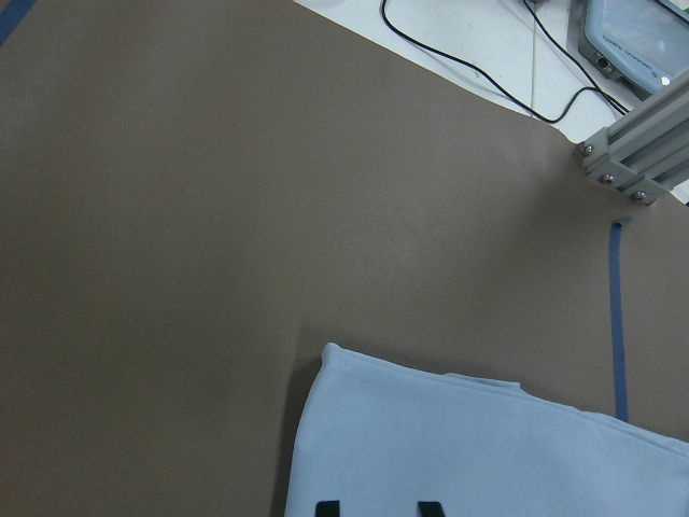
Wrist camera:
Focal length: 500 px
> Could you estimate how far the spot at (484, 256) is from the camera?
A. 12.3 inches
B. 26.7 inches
A.
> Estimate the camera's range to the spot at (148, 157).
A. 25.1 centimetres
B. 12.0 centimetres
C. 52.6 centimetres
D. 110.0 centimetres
A.
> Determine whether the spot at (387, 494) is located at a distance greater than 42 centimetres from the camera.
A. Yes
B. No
B.
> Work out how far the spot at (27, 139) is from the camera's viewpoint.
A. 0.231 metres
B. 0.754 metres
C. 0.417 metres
A.
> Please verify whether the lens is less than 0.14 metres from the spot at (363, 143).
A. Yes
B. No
B.
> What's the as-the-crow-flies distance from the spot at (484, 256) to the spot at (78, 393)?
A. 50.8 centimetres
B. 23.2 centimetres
B.
